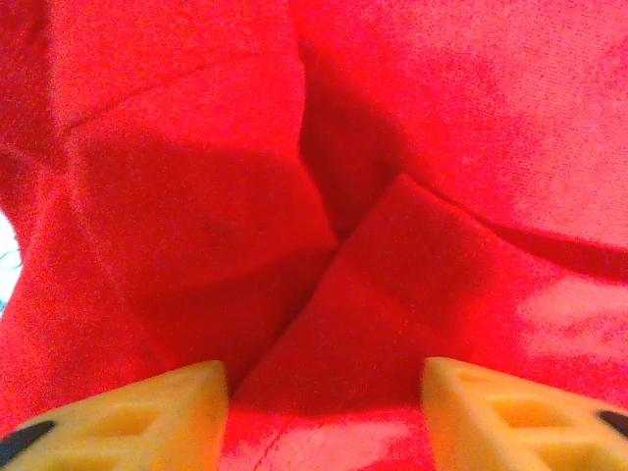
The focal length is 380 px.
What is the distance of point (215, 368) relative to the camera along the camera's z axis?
0.085 metres

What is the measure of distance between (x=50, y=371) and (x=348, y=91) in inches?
3.70

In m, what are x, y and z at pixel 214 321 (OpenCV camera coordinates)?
(-0.025, 0.020, 0.092)

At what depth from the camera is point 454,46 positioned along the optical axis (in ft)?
0.267

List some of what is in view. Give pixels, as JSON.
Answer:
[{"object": "red cloth", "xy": [197, 196]}]

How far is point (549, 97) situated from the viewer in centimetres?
8.3

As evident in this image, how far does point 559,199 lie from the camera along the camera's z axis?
8.7 centimetres

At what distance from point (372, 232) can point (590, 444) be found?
54 millimetres

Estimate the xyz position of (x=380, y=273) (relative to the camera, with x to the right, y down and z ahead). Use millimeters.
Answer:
(15, 9, 91)

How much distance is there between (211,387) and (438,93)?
80 mm

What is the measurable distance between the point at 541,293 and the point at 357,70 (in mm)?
67

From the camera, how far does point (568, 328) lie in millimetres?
91

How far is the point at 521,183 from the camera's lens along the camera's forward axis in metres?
0.087

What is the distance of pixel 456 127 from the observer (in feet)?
0.279

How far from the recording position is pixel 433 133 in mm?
85
